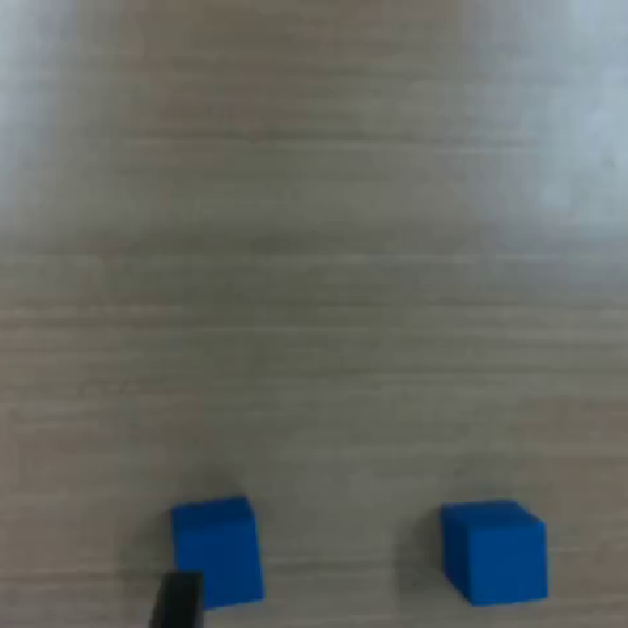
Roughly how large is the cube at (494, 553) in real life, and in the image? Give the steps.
Real span ≈ 3.3 cm
Edges: (444, 556), (546, 550)
Apparent span = √((546 - 444)² + (556 - 550)²) = 102 px
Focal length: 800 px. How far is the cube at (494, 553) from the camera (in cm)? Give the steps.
Distance = focal length · real span / apparent span = 800 · 3.3 / 102 = 25.9 cm
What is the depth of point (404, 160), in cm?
26.7
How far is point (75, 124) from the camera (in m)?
0.252
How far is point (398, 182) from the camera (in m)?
0.267
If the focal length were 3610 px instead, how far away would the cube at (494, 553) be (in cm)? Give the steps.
Distance = focal length · real span / apparent span = 3610 · 3.3 / 102 = 116.8 cm
